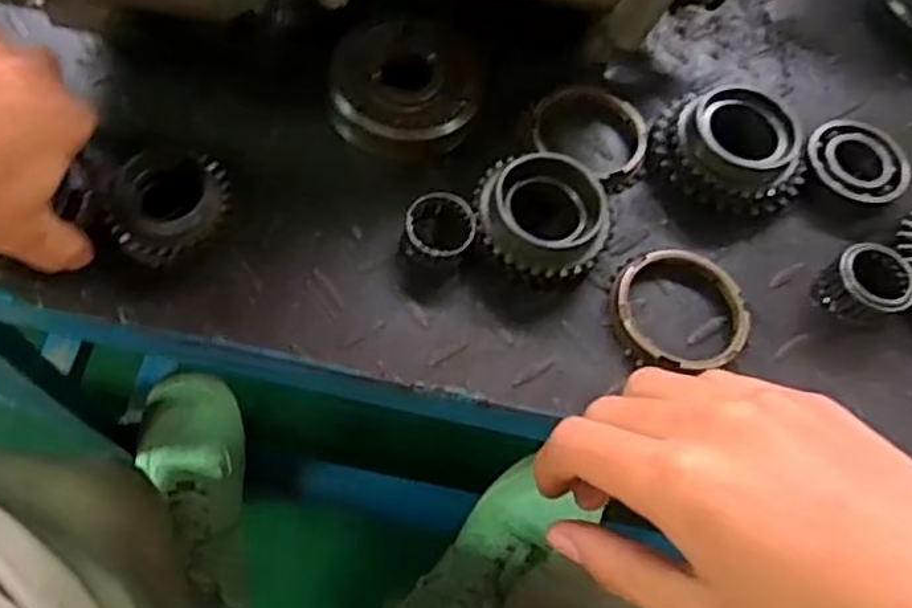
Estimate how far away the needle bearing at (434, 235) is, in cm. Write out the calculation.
Edges: (438, 191), (438, 270)
Real size ≈ 3.8 cm
Apparent size = 270 - 191 = 79 px
Focal length ≈ 750 px
Depth = focal length * real size / apparent size = 750 * 3.8 / 79 = 36.1 cm
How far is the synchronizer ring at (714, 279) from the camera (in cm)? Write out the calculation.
Edges: (609, 311), (748, 311)
Real size ≈ 6.6 cm
Apparent size = 748 - 609 = 139 px
Depth = focal length * real size / apparent size = 750 * 6.6 / 139 = 35.6 cm
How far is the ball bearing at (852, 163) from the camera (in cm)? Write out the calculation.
Edges: (807, 163), (910, 163)
Real size ≈ 5.5 cm
Apparent size = 910 - 807 = 103 px
Depth = focal length * real size / apparent size = 750 * 5.5 / 103 = 40.0 cm
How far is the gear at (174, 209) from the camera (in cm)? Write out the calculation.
Edges: (102, 207), (230, 207)
Real size ≈ 6.0 cm
Apparent size = 230 - 102 = 128 px
Depth = focal length * real size / apparent size = 750 * 6.0 / 128 = 35.2 cm
